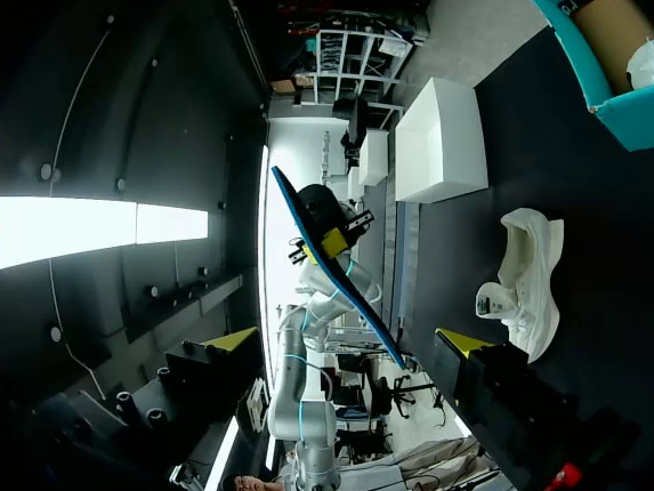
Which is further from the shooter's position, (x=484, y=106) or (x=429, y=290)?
(x=429, y=290)

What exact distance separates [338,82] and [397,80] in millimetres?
1053

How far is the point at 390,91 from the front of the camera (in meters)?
3.83

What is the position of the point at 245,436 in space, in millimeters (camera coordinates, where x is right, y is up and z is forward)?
(-1747, -3829, 3501)

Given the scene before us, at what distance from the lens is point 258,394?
4.24 meters

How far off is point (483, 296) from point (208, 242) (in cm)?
459.6

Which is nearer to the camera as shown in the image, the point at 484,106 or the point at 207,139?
the point at 484,106

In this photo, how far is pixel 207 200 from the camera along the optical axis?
13.212ft

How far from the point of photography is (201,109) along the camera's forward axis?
3.18m

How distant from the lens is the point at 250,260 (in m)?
5.04

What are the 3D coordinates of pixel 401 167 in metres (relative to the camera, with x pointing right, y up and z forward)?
(0.273, 0.294, 0.833)

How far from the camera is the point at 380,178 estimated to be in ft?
5.36

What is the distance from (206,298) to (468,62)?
14.307ft

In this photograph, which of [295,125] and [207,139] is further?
[295,125]

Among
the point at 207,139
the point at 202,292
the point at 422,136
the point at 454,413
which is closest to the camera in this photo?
the point at 422,136

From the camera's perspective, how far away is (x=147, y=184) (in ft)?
7.48

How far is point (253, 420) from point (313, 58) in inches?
255.36

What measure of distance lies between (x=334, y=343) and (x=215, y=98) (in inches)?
175.68

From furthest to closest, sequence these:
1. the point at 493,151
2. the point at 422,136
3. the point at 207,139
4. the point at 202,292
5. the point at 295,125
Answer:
the point at 295,125
the point at 207,139
the point at 202,292
the point at 422,136
the point at 493,151

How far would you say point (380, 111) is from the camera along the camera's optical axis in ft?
12.13

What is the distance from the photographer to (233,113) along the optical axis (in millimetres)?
4519

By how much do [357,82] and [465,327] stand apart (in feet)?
15.23

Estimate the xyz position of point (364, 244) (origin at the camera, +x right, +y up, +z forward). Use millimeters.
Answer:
(376, 6, 2378)
